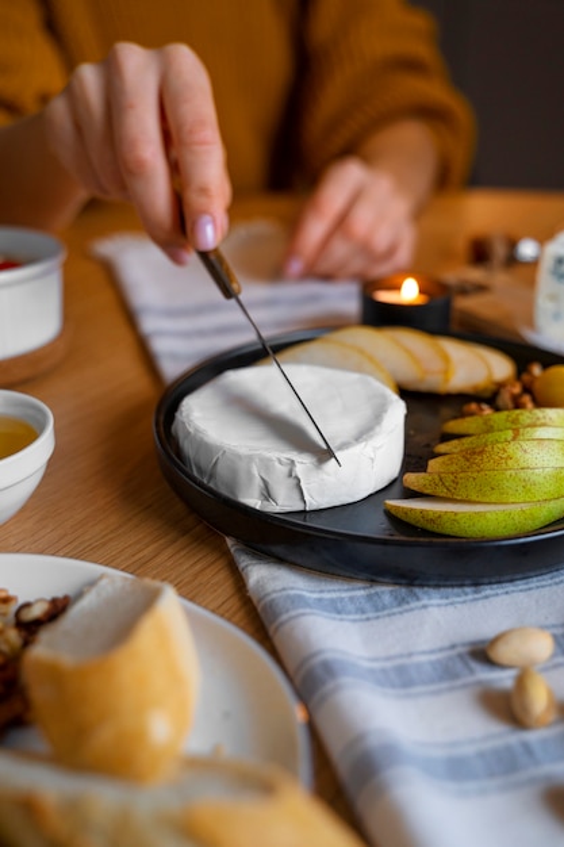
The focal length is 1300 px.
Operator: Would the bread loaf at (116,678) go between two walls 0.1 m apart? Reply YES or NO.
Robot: YES
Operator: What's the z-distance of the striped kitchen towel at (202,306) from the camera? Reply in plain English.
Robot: 0.887 m.
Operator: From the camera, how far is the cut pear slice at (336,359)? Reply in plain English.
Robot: 0.731 m or so.
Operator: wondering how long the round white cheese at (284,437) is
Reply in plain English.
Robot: That's around 0.109 m.
